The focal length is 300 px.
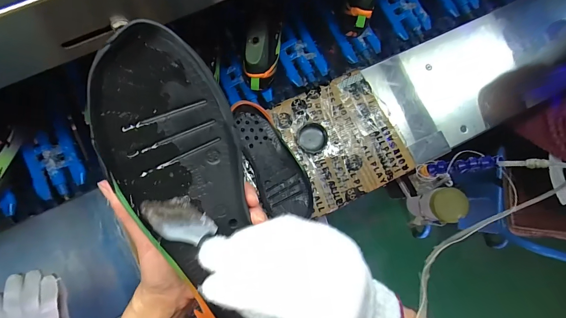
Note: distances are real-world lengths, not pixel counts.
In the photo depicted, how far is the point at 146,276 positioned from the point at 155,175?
0.291ft

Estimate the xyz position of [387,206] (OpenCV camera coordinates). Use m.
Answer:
(0.464, 0.211, 1.323)

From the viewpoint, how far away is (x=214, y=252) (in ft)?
0.690

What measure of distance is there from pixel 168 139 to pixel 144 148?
19mm

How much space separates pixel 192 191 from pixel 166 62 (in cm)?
10.2

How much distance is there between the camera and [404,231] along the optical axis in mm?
1279

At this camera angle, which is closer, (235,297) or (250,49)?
(235,297)

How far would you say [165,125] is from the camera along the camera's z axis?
228 mm

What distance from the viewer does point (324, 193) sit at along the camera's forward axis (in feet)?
1.967

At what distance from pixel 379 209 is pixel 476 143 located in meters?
0.484

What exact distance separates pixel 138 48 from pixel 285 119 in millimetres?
427

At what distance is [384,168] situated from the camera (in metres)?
0.617

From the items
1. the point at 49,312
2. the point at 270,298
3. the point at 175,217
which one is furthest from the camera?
the point at 49,312

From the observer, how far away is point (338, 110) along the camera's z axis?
24.76 inches

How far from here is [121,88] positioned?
209 millimetres

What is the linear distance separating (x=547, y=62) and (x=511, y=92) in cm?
13.7

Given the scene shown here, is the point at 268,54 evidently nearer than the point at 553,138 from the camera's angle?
Yes

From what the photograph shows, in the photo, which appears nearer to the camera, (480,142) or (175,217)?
(175,217)

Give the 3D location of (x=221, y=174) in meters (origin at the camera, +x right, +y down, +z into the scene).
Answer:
(-0.051, 0.013, 0.247)

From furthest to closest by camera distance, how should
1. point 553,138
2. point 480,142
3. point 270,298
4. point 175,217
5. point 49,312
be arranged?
point 480,142
point 553,138
point 49,312
point 175,217
point 270,298

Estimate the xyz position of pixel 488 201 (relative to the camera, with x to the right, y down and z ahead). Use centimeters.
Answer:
(67.6, 14.1, 98.2)

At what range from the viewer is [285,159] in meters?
0.581

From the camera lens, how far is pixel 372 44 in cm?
69.3
